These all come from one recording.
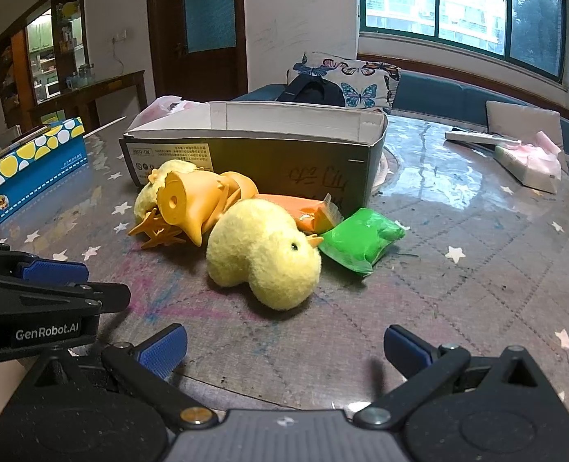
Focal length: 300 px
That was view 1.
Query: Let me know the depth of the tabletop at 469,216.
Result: approximately 287 mm
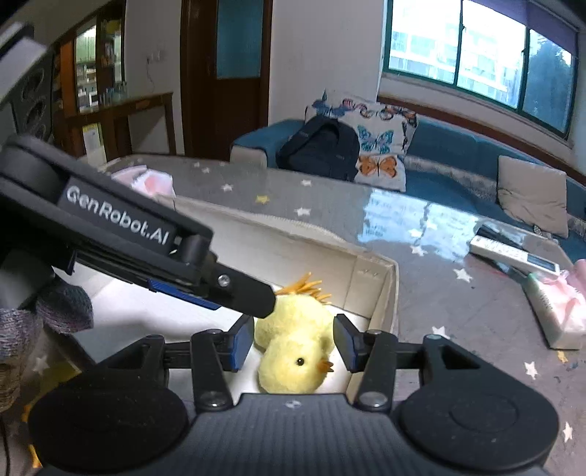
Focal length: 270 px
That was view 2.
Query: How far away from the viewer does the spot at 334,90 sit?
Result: approximately 1519 mm
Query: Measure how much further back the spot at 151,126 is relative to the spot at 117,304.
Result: approximately 1992 mm
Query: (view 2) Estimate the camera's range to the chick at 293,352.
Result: approximately 167 mm
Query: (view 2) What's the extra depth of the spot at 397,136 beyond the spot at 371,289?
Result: approximately 1133 mm
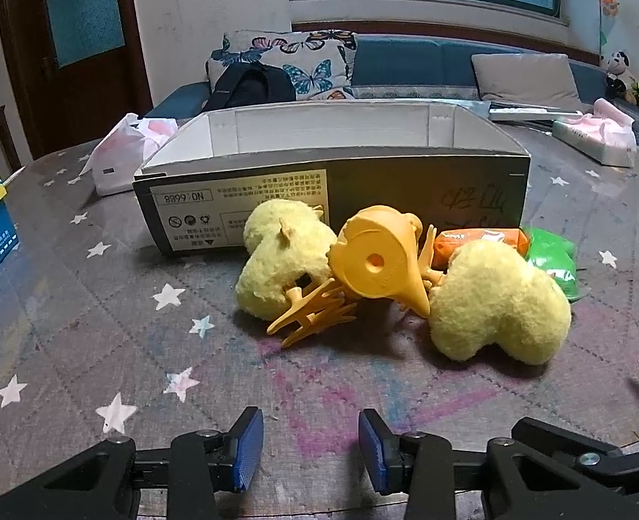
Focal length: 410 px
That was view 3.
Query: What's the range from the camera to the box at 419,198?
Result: approximately 266 mm
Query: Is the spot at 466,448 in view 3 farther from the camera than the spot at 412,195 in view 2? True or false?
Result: false
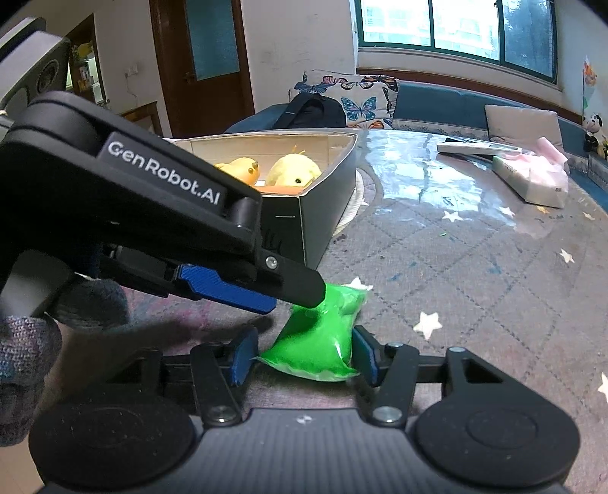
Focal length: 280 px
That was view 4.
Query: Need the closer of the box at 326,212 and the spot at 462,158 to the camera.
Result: the box at 326,212
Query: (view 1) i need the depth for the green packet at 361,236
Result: approximately 213 mm
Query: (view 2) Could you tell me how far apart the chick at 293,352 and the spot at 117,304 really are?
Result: approximately 196 mm
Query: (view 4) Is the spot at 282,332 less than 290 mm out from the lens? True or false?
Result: true
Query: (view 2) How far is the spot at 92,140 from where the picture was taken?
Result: approximately 3008 mm
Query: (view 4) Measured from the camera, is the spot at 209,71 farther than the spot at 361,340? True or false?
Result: true
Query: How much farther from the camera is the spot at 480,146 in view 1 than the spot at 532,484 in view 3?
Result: 414 mm
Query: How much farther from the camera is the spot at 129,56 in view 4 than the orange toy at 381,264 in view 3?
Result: 1525 mm
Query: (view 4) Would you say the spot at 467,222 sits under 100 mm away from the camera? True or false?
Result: false
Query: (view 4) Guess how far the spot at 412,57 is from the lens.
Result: approximately 1763 mm
